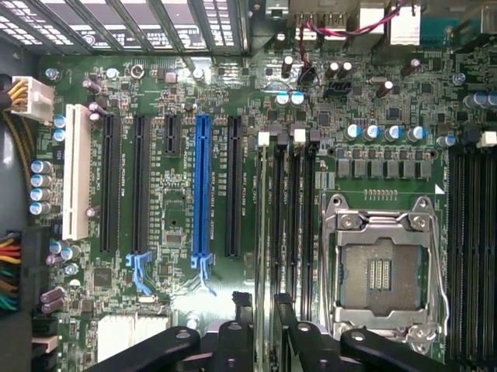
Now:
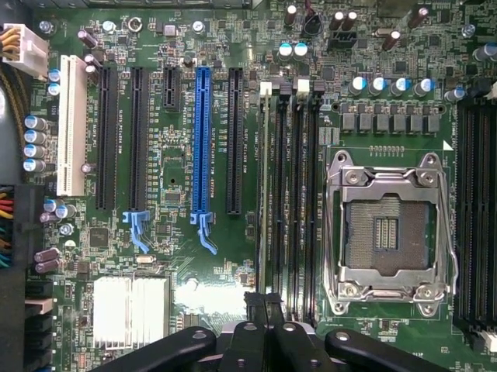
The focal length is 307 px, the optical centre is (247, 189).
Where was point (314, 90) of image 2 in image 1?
[310, 140]
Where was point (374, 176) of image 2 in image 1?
[368, 220]
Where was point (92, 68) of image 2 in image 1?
[96, 116]
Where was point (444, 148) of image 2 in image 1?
[436, 192]
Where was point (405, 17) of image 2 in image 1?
[398, 65]
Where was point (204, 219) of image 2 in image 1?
[204, 263]
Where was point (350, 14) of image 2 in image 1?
[345, 64]
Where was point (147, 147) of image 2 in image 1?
[149, 190]
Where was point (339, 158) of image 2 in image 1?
[335, 201]
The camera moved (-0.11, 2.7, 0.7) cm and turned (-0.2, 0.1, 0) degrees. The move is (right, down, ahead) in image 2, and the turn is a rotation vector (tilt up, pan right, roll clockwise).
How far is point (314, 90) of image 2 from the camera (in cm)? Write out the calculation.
In image 1: (310, 140)
Lens distortion: small
Corrected for the turn = (310, 140) rotated by (0.2, -0.1, 0) degrees = (309, 139)
Shift in y = 139 - 90 = 49 px
Pixels from centre = 139 - 189 = -50 px
Depth = (focal length × move down - pixels from centre × move ahead) / shift = (307 × 2.7 - (-50) × 0.7) / 49 = (828.9 - (-35)) / 49 = 863.9 / 49 = 17.6 cm
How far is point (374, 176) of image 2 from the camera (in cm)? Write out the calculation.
In image 1: (368, 220)
Lens distortion: small
Corrected for the turn = (368, 220) rotated by (0.2, -0.1, 0) degrees = (367, 219)
Shift in y = 219 - 176 = 43 px
Pixels from centre = 219 - 189 = 30 px
Depth = (focal length × move down - pixels from centre × move ahead) / shift = (307 × 2.7 - 30 × 0.7) / 43 = (828.9 - 21) / 43 = 807.9 / 43 = 18.8 cm
